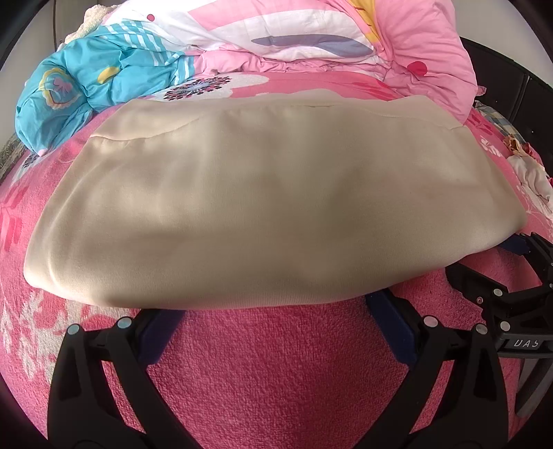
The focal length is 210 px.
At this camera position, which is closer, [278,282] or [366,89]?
[278,282]

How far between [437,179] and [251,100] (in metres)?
0.16

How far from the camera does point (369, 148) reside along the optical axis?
12.1cm

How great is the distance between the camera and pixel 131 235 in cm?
9.5

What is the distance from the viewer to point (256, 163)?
119mm

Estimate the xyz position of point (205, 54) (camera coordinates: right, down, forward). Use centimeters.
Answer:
(-16.1, -36.8, 34.5)

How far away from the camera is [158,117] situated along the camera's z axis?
0.539ft

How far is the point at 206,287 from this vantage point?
0.08m

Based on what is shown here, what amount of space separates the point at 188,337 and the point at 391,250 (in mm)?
106

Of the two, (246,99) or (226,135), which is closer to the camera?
(226,135)

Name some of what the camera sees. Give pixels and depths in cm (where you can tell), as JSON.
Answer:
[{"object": "large beige garment", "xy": [269, 207], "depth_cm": 10.4}, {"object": "blue crumpled cloth", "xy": [93, 86]}, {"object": "pink fleece cover", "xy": [277, 372], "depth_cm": 7.7}]

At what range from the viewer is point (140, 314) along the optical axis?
0.234 ft

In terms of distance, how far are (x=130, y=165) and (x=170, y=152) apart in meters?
0.04

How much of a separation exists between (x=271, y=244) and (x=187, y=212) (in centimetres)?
4.9

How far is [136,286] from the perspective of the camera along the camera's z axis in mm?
76

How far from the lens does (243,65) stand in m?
0.37

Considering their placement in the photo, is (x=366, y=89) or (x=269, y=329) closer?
(x=269, y=329)

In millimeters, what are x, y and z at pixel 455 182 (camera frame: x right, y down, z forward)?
(140, -29, 122)
